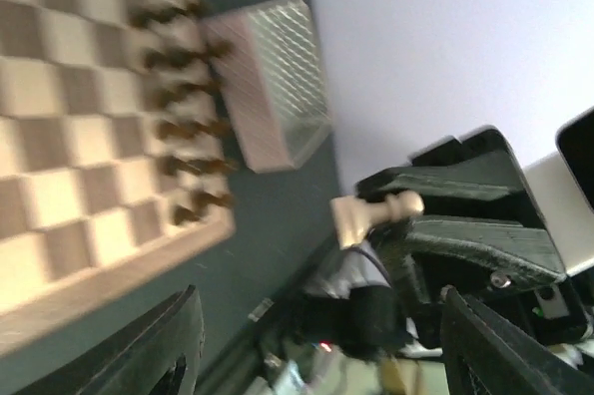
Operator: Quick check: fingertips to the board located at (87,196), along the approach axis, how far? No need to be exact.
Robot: Still 0.13 metres.
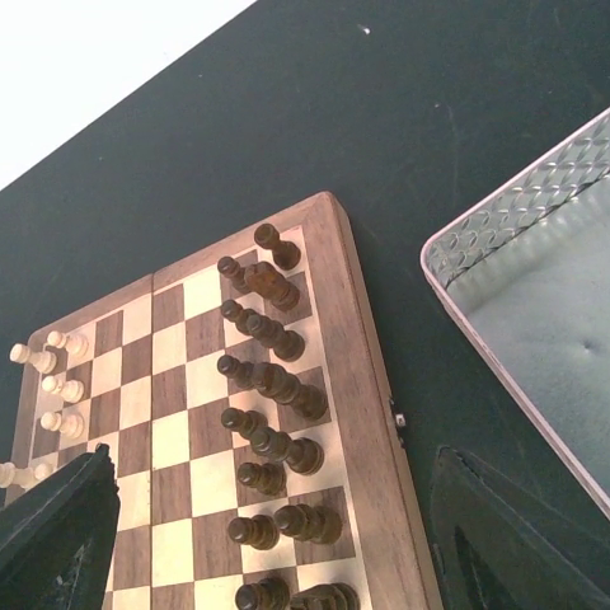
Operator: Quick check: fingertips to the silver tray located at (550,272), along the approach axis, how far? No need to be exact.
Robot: Still 0.15 metres.
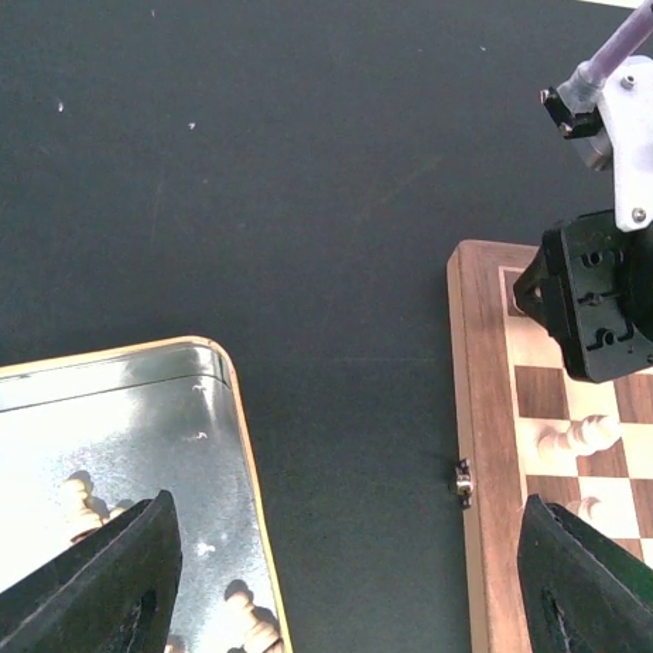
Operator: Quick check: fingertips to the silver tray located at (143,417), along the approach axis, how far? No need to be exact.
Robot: Still 0.17 metres.
